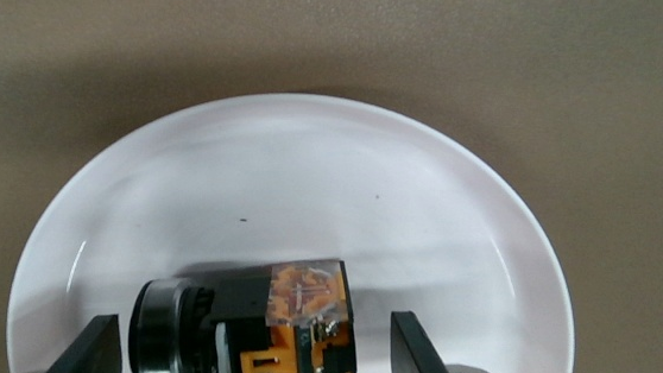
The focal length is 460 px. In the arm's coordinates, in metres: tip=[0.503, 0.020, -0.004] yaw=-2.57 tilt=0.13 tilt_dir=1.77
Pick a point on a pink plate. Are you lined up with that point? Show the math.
Pink plate: at (259, 164)
Where the gripper would land: (254, 321)
Gap right in the picture ≈ 0.004 m
Gap up in the picture ≈ 0.059 m
Picture right, in the arm's axes = (cos(yaw), sin(yaw)) = (cos(-2.57), sin(-2.57)) = (-0.841, -0.541)
Picture up, in the arm's axes = (-sin(yaw), cos(yaw)) = (0.541, -0.841)
Move = gap right · picture right + gap up · picture up = 0.004 · (-0.841, -0.541) + 0.059 · (0.541, -0.841) = (0.029, -0.052) m
Goal = tip + move = (0.503, 0.020) + (0.029, -0.052) = (0.532, -0.032) m
Distance to move = √(0.029² + (-0.052)²) = 0.060 m
Lined up (within 0.02 m)? 0.060 ≥ 0.02, so no
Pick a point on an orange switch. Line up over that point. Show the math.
Orange switch: at (247, 336)
Where the gripper would land: (254, 321)
Gap right in the picture ≈ 0.001 m
Gap up in the picture ≈ 0.017 m, ignoring height (the point only appears below the landing spot because of the viewpoint)
Picture right, in the arm's axes = (cos(yaw), sin(yaw)) = (cos(-2.57), sin(-2.57)) = (-0.841, -0.541)
Picture up, in the arm's axes = (-sin(yaw), cos(yaw)) = (0.541, -0.841)
Move = gap right · picture right + gap up · picture up = 0.001 · (-0.841, -0.541) + 0.017 · (0.541, -0.841) = (0.008, -0.015) m
Goal = tip + move = (0.503, 0.020) + (0.008, -0.015) = (0.511, 0.005) m
Distance to move = √(0.008² + (-0.015)²) = 0.017 m
Lined up to begin with (within 0.02 m)? 0.017 < 0.02, so yes
